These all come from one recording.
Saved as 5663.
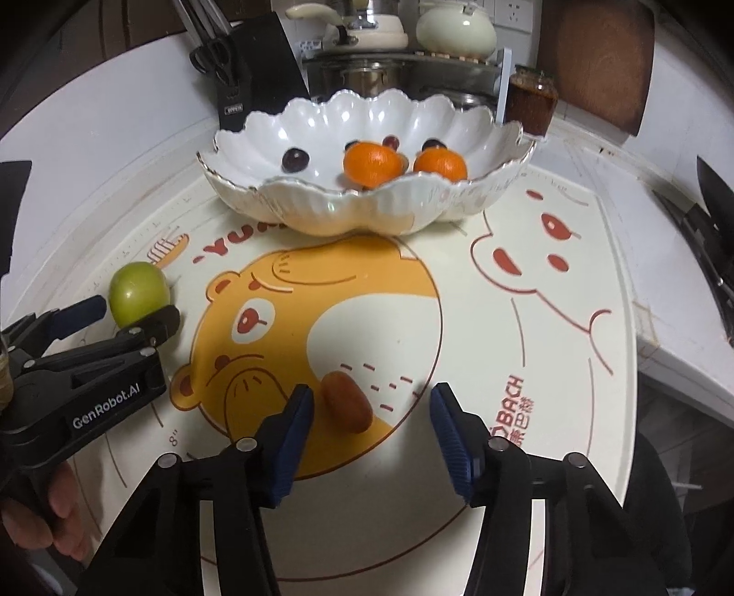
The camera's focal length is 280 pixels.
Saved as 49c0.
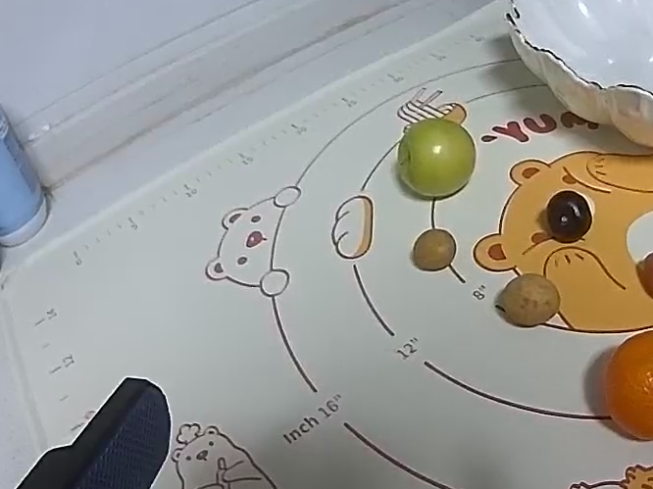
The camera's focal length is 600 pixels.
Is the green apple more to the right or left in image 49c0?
Right.
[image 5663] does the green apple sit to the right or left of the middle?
Left.
